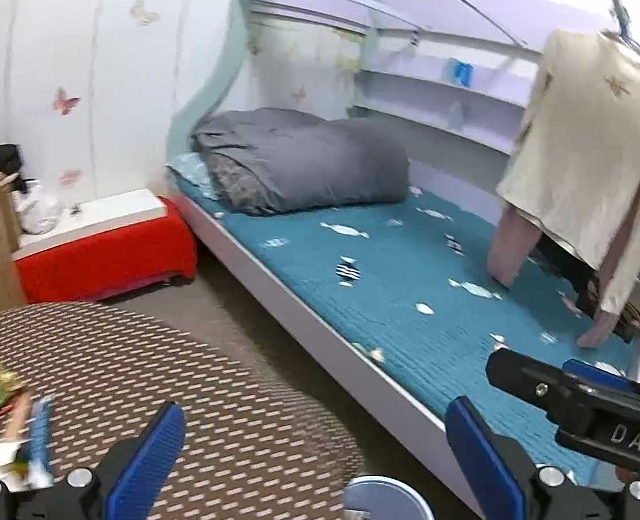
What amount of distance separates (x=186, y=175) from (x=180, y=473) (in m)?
1.500

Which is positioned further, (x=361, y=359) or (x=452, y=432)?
(x=361, y=359)

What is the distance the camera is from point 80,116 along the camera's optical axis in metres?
1.188

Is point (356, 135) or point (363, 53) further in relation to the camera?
point (363, 53)

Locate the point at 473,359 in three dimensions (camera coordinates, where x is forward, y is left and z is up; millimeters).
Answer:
(748, -363, -222)

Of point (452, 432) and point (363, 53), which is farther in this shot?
point (363, 53)

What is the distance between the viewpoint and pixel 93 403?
0.760 ft

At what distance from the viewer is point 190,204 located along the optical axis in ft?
4.759

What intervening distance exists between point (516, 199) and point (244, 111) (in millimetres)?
1388

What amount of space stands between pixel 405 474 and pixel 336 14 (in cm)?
218.2

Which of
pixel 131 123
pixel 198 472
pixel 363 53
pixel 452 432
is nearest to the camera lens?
pixel 452 432

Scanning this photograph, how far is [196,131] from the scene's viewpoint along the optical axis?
4.973 feet

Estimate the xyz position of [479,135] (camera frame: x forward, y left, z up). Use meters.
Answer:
(1.537, -0.776, 0.633)

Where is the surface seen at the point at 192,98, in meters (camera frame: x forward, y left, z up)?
(1.497, 0.599, 0.794)

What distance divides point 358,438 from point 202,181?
46.79 inches

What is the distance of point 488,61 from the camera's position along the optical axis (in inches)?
56.28

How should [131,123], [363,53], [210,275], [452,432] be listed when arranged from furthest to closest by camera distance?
1. [363,53]
2. [210,275]
3. [131,123]
4. [452,432]

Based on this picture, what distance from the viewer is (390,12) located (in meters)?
1.421

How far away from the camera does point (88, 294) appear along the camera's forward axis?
1.224 metres

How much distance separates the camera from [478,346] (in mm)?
787

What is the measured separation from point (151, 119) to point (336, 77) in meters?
1.103

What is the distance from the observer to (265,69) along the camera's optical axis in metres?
1.652

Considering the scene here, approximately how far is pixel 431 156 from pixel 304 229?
101.4 cm
